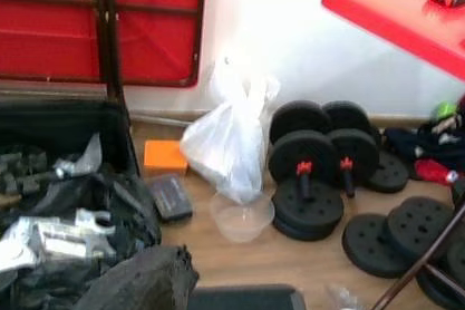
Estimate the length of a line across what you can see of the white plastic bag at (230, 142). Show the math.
Actual span ≈ 33.4 cm
Opposite edges: (213, 183), (261, 74)
Apparent span = √((261 - 213)² + (183 - 74)²) = 119 px
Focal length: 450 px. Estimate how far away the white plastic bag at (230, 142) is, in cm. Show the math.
Distance from the camera = focal length × actual span / apparent span = 450 × 33.4 / 119 = 126.3 cm
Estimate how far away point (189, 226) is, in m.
1.185
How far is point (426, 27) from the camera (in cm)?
54.3
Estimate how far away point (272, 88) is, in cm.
129.1
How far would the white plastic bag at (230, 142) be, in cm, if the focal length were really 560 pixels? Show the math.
Distance from the camera = focal length × actual span / apparent span = 560 × 33.4 / 119 = 157.2 cm
